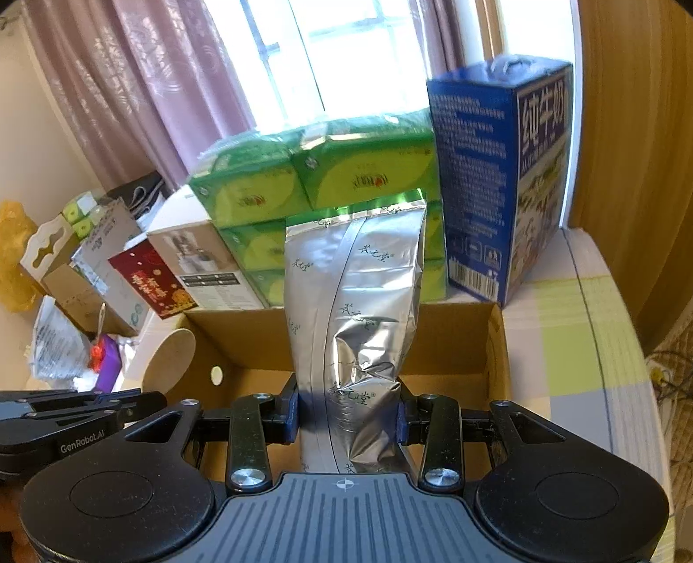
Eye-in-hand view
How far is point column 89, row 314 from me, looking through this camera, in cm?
94.9
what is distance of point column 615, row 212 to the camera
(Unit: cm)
41.9
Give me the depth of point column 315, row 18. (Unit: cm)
104.2
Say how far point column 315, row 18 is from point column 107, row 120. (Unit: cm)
109.7
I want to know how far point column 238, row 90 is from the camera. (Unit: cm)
106.8
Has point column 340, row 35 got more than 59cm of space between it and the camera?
yes
